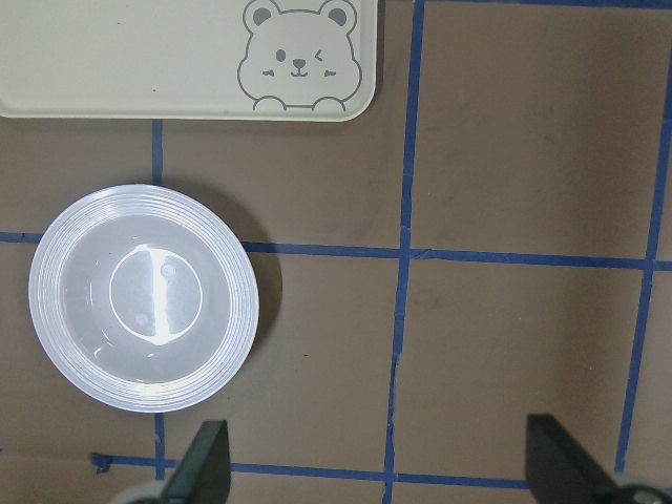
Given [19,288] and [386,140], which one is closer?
[386,140]

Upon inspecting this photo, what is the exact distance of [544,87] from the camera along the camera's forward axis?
1.481 ft

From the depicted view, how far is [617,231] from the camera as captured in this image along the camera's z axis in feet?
1.538

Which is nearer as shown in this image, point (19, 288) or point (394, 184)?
point (394, 184)

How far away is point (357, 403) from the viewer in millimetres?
506

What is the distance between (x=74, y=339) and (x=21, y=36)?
0.295 m

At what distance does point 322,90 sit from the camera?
1.502ft

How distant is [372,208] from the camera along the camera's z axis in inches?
18.70

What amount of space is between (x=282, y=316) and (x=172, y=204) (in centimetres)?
15.3

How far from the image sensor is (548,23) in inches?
17.43

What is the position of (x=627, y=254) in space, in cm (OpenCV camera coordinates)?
(28.0, 0.2, 47.2)

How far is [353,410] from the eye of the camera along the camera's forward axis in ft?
1.665

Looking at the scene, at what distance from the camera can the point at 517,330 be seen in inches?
19.20

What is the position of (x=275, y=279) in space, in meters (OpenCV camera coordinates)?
(-0.063, 0.028, 0.490)

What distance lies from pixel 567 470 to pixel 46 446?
0.577 metres

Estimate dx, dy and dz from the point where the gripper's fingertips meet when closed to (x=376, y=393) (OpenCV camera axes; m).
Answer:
(0.028, 0.088, 0.344)

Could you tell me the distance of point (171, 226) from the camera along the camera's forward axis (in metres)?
0.460

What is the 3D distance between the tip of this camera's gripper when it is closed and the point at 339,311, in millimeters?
332

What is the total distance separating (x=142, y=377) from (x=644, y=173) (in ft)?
1.722

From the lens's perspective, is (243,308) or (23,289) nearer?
(243,308)

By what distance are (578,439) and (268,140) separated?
437mm

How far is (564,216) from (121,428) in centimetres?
50.5

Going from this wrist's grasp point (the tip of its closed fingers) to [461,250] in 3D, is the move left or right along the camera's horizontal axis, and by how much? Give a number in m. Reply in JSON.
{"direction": "right", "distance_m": 0.109}

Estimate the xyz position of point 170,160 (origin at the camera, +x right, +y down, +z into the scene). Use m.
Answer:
(-0.163, -0.090, 0.476)

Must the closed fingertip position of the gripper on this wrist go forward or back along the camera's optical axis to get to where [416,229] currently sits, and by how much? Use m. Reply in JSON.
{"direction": "forward", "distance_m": 0.316}
